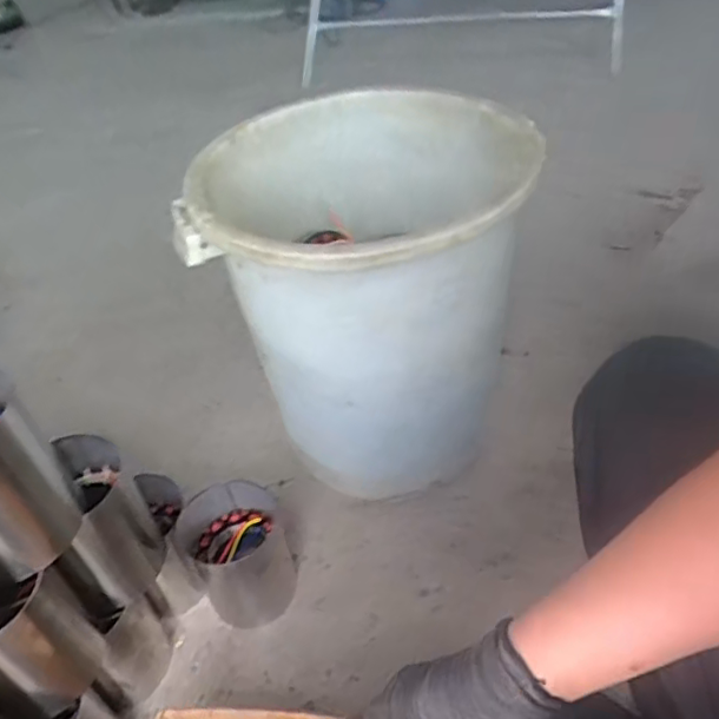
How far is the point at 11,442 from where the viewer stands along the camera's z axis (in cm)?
57.3

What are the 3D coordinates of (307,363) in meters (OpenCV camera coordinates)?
(-0.062, 0.005, 0.793)

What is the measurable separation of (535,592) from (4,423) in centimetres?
68.2

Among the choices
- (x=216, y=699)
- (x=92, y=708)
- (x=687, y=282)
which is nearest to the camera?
(x=92, y=708)

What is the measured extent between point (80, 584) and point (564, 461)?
68.0cm

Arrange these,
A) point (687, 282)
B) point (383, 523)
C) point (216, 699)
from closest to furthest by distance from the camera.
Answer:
point (216, 699), point (383, 523), point (687, 282)

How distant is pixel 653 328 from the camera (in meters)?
1.252

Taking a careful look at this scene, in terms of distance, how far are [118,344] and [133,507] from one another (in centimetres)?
65.5

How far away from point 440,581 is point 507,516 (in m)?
0.135

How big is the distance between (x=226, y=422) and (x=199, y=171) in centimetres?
50.7

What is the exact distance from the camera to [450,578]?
91.8 cm

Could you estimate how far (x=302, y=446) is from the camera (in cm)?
96.5

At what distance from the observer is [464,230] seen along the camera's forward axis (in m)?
0.643

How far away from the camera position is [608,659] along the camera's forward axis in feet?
1.266

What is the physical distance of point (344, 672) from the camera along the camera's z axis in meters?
0.834

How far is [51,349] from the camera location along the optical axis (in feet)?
4.236

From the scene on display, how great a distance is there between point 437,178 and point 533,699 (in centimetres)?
74.2

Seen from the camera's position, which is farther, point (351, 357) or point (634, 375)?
point (351, 357)

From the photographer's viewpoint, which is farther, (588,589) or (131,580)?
(131,580)

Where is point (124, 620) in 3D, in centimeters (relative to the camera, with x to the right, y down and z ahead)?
(-27.4, 30.4, 77.9)

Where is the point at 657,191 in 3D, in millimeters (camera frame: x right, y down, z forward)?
(730, -412, 1640)

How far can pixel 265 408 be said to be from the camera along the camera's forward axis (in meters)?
1.180

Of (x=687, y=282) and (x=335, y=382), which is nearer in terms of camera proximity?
(x=335, y=382)
